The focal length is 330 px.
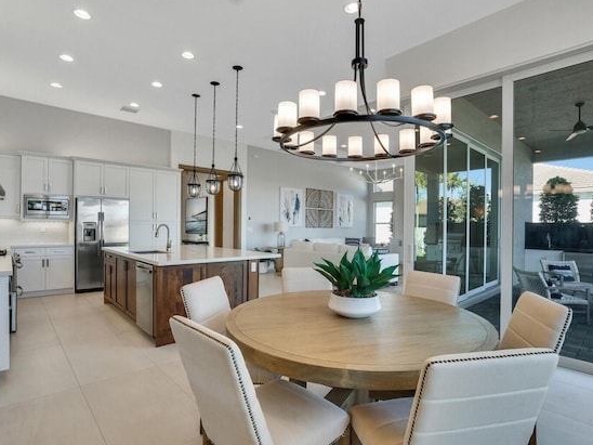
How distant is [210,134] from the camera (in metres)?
7.45

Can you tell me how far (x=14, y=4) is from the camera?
3.15m

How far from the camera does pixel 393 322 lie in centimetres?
166

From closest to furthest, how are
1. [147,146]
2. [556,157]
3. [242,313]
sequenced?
[242,313]
[556,157]
[147,146]

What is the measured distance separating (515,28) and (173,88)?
14.0ft

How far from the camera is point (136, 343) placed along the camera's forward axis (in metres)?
3.46

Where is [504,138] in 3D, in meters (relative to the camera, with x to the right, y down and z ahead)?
(1.96, -0.79, 3.07)

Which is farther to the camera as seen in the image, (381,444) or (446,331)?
(446,331)

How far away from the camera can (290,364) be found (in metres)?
1.19

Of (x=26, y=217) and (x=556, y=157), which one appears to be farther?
(x=26, y=217)

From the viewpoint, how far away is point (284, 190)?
907cm

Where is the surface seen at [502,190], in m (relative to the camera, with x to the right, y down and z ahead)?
(1.96, -0.31, 3.08)

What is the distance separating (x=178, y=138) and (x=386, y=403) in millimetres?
6982

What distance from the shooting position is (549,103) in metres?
2.88

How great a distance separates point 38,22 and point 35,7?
29 centimetres

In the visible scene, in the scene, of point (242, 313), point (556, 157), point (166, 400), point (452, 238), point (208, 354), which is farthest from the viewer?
point (452, 238)

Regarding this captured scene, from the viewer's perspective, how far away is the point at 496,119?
321 cm

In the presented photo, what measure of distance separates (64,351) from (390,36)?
14.8 ft

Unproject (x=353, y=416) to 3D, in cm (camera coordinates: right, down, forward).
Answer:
(24, 82, 138)

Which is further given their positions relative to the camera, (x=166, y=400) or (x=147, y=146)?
(x=147, y=146)

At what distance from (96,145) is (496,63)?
21.2 ft

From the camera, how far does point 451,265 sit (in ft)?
12.0

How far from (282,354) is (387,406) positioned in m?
0.57
